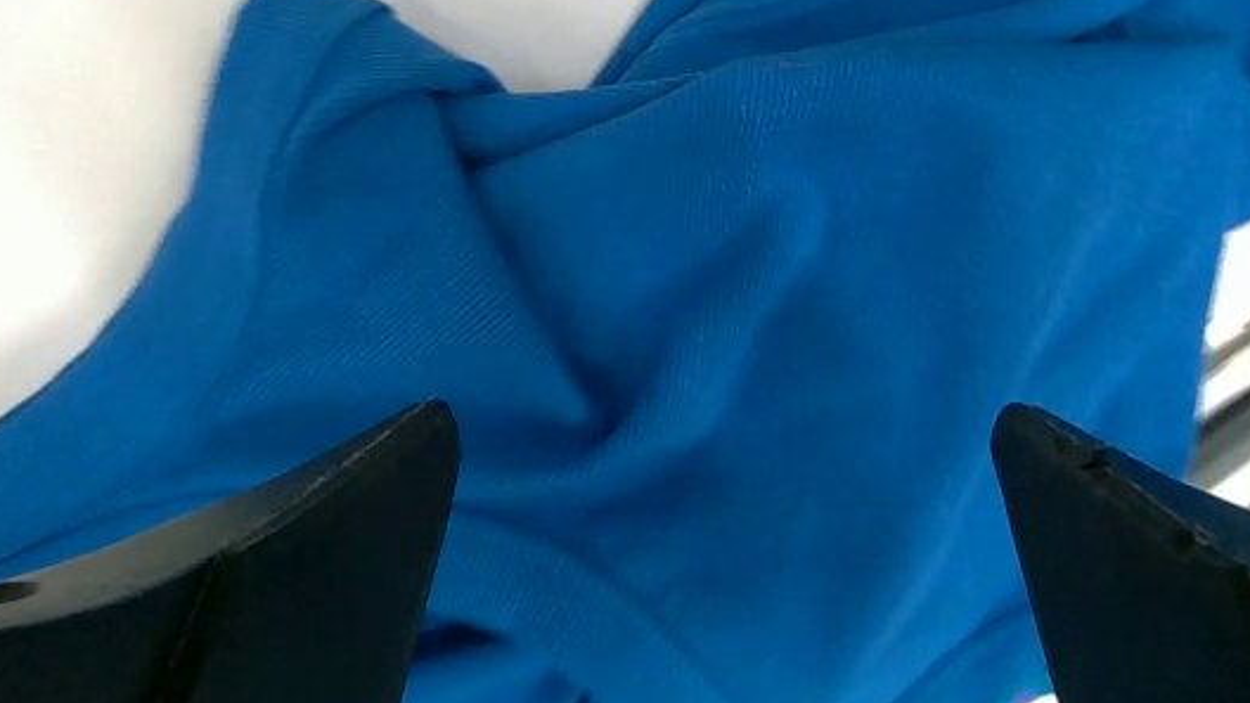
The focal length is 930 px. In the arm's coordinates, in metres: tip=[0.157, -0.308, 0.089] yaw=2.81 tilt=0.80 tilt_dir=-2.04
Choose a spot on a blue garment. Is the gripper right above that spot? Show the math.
Blue garment: at (1049, 5)
Where the gripper would land: (700, 387)
Offset right in the image ≈ 0.077 m
Offset up in the image ≈ 0.085 m
Image right, in the arm's axes = (cos(yaw), sin(yaw)) = (cos(2.81), sin(2.81)) = (-0.946, 0.326)
Image up, in the arm's axes = (-sin(yaw), cos(yaw)) = (-0.326, -0.946)
Move = offset right × image right + offset up × image up = 0.077 × (-0.946, 0.326) + 0.085 × (-0.326, -0.946) = (-0.101, -0.055) m
New position = tip + move = (0.157, -0.308) + (-0.101, -0.055) = (0.056, -0.363) m
Length of the move = √((-0.101)² + (-0.055)²) = 0.115 m
Lined up (within 0.02 m)? 0.115 ≥ 0.02, so no
